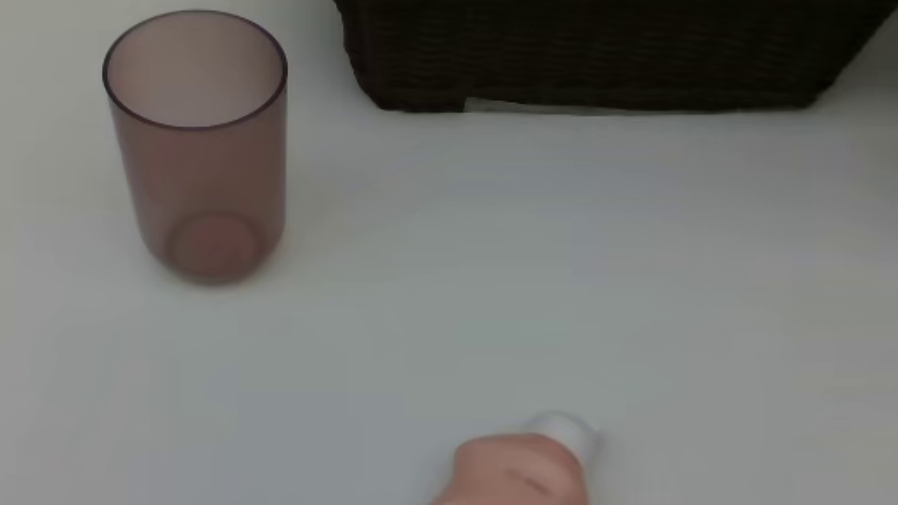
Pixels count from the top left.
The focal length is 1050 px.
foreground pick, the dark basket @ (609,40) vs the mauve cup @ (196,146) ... the mauve cup
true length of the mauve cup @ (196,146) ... 0.111 meters
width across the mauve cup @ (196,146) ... 0.064 meters
